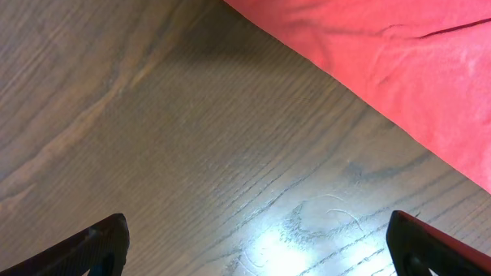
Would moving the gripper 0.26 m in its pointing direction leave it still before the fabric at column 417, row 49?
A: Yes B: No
B: No
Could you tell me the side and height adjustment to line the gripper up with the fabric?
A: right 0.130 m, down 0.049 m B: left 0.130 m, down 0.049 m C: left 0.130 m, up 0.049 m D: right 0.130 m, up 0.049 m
D: right 0.130 m, up 0.049 m
